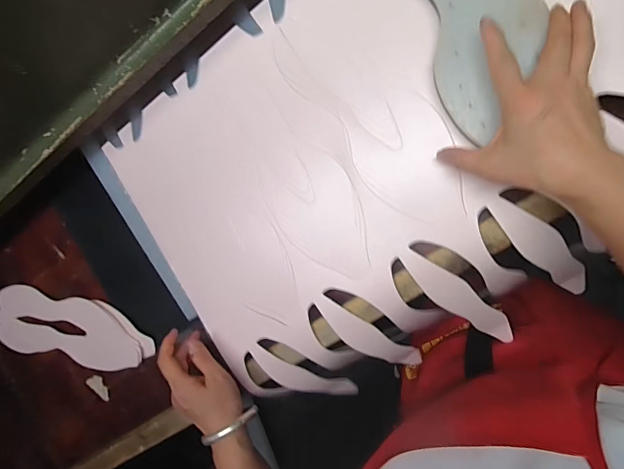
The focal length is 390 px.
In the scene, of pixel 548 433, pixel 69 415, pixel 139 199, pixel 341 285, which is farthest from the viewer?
pixel 69 415

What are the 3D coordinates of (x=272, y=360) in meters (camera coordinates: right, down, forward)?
(-0.048, 0.155, 0.471)

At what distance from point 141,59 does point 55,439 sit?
58.2cm

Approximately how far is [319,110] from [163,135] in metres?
0.205

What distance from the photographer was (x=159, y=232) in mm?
491

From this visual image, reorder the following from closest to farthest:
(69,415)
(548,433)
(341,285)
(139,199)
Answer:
(548,433), (341,285), (139,199), (69,415)

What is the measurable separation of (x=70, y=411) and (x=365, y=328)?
1.555ft

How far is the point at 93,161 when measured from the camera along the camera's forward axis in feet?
1.690

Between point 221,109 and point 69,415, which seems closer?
point 221,109

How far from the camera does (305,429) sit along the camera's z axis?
52.34 inches

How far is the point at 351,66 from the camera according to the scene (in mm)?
408

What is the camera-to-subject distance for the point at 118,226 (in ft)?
1.680

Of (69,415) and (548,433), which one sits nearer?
(548,433)

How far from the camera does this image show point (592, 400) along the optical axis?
240 millimetres

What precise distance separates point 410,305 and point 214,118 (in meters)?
0.314

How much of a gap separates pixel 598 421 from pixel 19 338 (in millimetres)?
734

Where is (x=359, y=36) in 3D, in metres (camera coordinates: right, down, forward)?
(0.049, -0.205, 0.405)

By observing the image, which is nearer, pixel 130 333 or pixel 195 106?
pixel 195 106

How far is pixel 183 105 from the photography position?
472 millimetres

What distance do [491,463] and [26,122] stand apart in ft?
2.146

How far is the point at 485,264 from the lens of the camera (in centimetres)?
39.9

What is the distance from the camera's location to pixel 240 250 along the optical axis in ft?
1.533

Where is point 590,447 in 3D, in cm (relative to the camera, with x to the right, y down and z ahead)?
(14.9, 11.4, 20.7)
